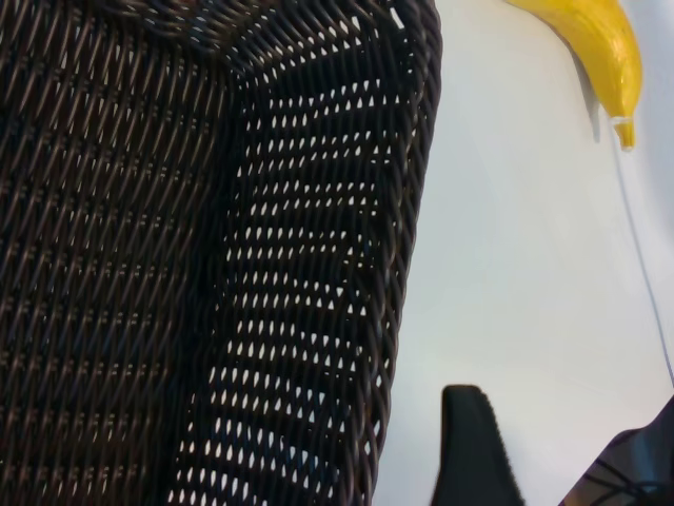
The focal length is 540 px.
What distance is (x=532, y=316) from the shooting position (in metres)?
0.320

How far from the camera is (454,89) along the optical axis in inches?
10.89

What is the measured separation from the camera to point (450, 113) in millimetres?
275

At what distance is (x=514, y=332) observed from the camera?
313 millimetres

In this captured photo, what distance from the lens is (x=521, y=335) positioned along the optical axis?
1.035ft
